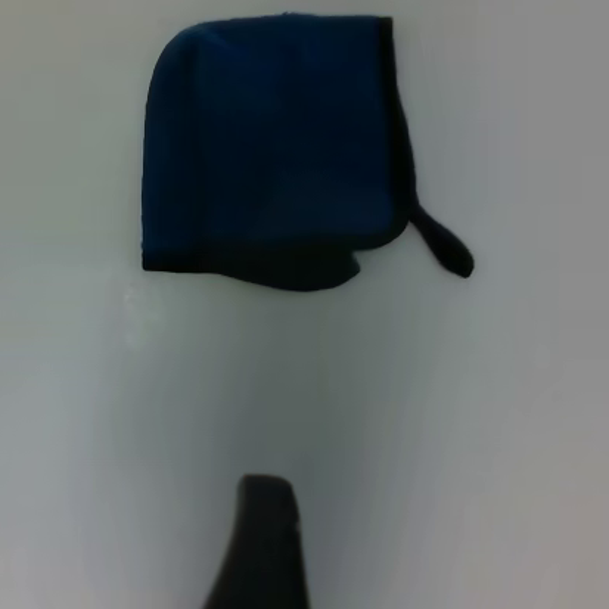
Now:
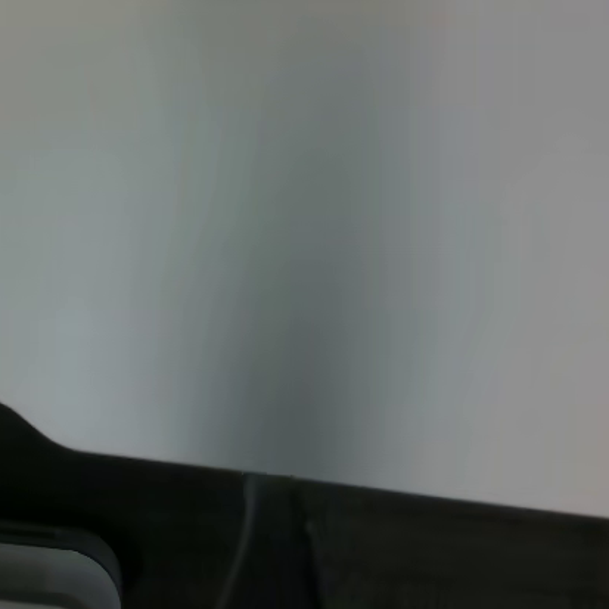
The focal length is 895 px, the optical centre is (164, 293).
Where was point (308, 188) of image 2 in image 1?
[293, 474]
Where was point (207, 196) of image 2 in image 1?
[167, 477]
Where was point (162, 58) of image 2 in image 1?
[125, 304]
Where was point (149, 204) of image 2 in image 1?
[95, 482]
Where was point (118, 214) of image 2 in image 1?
[55, 493]
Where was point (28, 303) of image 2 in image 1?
out of view
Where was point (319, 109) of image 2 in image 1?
[311, 379]
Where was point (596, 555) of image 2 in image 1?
out of view
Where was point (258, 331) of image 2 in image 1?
out of view
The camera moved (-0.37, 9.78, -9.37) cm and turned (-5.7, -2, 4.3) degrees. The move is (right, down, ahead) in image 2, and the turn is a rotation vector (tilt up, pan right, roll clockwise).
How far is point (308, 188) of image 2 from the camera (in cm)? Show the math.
Match in image 1: (293, 474)
Lens distortion: small
Without the rotation = (293, 474) rotated by (5.7, 2, -4.3) degrees = (333, 373)
Shift in y = 373 - 188 = 185 px
Pixels from centre = 373 - 293 = 80 px
Depth = (focal length × move down - pixels from centre × move ahead) / shift = (895 × 9.78 - 80 × (-9.37)) / 185 = (8753.1 - (-749.6)) / 185 = 9502.7 / 185 = 51.4 cm
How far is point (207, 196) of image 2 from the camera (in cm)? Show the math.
Match in image 1: (167, 477)
Lens distortion: small
Without the rotation = (167, 477) rotated by (5.7, 2, -4.3) degrees = (208, 384)
Shift in y = 384 - 196 = 188 px
Pixels from centre = 384 - 293 = 91 px
Depth = (focal length × move down - pixels from centre × move ahead) / shift = (895 × 9.78 - 91 × (-9.37)) / 188 = (8753.1 - (-852.67)) / 188 = 9605.77 / 188 = 51.1 cm
